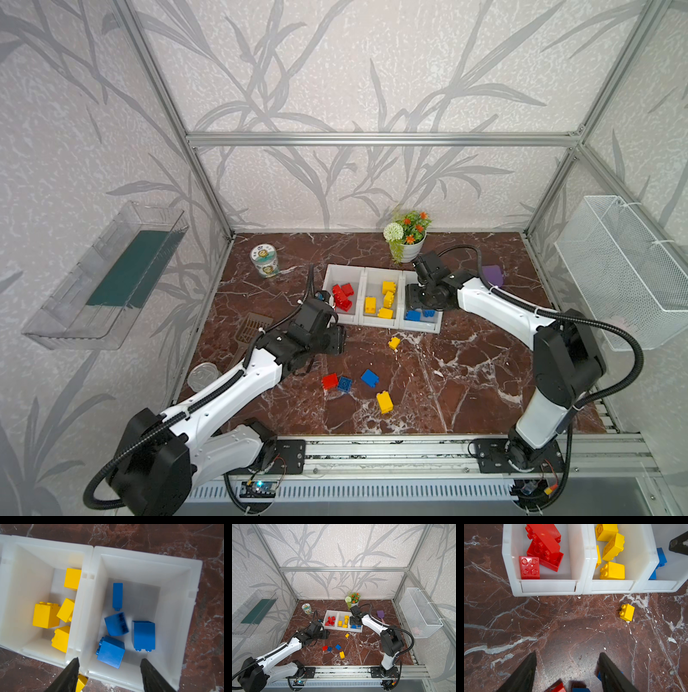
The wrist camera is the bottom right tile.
Set the gripper width for the loose yellow lego seen at (627,612): how wide is it? Answer: The physical width of the loose yellow lego seen at (627,612) comes out to 2.8 cm.
Depth to the loose yellow lego seen at (627,612), please. Answer: The distance between the lens and the loose yellow lego seen at (627,612) is 22.7 cm.
